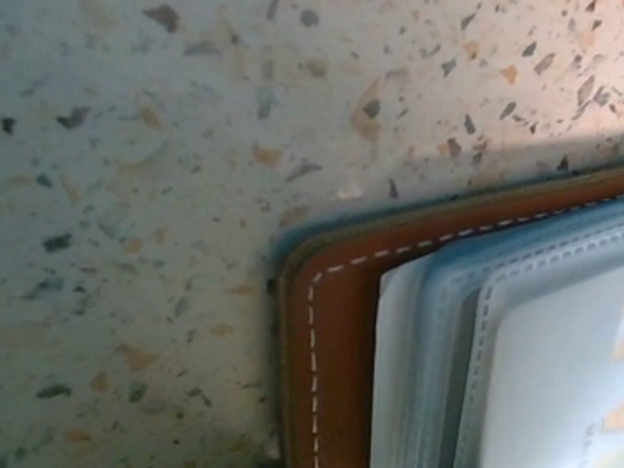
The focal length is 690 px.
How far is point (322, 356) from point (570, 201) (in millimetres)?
39

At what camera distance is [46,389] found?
68 mm

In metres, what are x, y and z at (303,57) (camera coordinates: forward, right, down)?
(0.066, -0.001, -0.017)

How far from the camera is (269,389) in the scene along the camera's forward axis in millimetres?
81

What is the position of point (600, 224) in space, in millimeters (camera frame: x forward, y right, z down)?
(84, 36, -1)

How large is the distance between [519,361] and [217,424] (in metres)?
0.037

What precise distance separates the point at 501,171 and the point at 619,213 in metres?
0.017

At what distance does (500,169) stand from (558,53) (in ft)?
0.050

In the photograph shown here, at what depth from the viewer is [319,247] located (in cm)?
7.3

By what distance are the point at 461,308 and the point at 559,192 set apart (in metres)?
0.024

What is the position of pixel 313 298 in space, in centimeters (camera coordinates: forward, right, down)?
(7.3, 0.0, 0.7)

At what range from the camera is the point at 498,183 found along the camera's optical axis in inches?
3.36

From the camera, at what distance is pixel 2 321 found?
2.47 inches

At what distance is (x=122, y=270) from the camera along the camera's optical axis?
0.217 ft

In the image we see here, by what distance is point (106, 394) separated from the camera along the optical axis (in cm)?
7.1

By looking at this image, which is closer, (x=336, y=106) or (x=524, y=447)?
(x=336, y=106)

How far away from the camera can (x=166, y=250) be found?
67 mm

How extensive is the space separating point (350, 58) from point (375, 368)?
34 mm

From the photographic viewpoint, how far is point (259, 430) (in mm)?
83

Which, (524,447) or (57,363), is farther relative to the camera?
(524,447)
